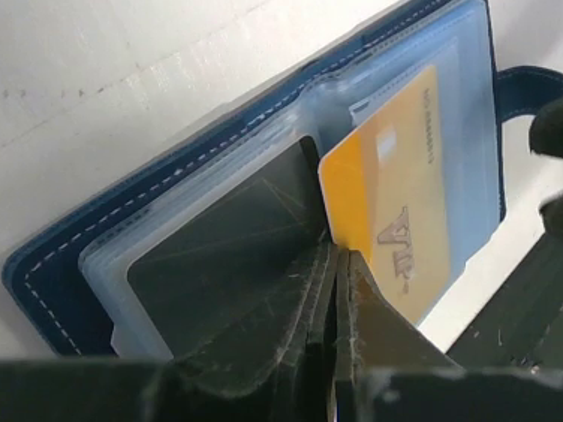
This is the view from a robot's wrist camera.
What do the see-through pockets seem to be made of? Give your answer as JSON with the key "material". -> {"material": "clear flexible plastic"}
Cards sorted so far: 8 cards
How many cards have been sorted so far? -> 8 cards
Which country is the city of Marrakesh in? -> Marrakesh is in Morocco.
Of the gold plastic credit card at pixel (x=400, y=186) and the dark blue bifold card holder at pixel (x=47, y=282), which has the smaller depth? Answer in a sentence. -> That would be the dark blue bifold card holder.
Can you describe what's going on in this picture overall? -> An open dark blue holder with light stitching and clear sleeves lies on a whitish surface. Dark gripper fingers reach in from the bottom and meet the edge of a gold card at one of the sleeves. A dark card sits on the other side, and more dark shapes show at the right edge.
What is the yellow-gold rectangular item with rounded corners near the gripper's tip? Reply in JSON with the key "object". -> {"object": "plastic card"}
